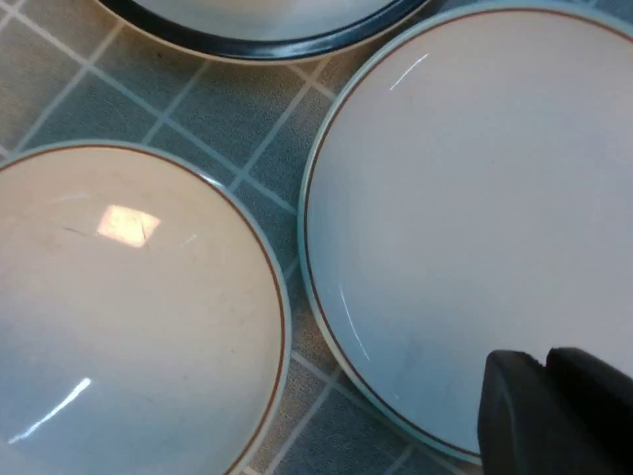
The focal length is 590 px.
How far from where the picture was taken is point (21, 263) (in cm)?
22.8

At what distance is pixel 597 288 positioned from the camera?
241 millimetres

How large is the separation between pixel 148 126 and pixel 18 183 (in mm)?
53

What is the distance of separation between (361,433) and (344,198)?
0.09 m

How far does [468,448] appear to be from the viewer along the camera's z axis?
0.22 meters

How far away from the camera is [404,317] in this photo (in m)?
0.23

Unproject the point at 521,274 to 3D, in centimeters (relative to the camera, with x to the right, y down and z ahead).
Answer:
(8.2, 1.5, 23.9)

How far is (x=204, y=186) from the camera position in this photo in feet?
0.71

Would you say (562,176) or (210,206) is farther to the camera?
(562,176)

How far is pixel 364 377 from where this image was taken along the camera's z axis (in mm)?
219

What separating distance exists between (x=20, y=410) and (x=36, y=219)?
73mm

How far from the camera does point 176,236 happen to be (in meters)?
0.23

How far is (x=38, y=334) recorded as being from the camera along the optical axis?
0.744 ft

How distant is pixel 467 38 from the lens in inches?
9.22

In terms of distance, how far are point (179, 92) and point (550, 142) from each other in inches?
5.92

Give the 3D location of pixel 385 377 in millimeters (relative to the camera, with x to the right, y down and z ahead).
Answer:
(26, 52, 222)

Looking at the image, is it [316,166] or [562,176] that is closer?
[316,166]

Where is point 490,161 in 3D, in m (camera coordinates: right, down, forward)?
(0.069, -0.030, 0.241)

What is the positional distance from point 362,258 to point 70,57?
0.14 meters

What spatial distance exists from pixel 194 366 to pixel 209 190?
70 millimetres
